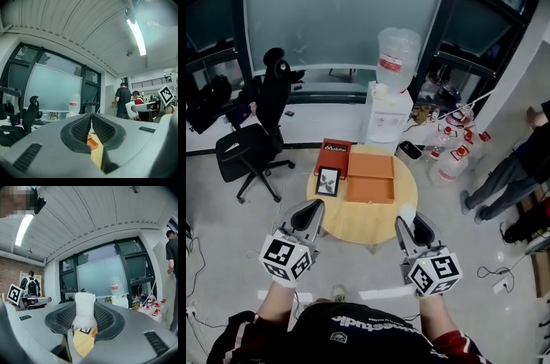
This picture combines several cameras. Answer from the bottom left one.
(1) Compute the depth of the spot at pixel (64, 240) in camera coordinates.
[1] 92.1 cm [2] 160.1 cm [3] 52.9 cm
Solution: [2]
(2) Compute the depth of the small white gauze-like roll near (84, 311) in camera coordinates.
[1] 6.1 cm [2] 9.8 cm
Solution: [2]
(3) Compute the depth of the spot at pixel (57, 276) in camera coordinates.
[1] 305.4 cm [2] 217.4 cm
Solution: [2]
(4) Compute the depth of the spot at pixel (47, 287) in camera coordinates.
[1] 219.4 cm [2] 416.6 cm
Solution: [1]
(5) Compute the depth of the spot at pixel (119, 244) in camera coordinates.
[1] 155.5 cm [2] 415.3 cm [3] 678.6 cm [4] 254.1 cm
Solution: [1]
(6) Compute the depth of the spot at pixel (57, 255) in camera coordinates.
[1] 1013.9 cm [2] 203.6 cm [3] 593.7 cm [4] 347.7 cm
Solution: [2]
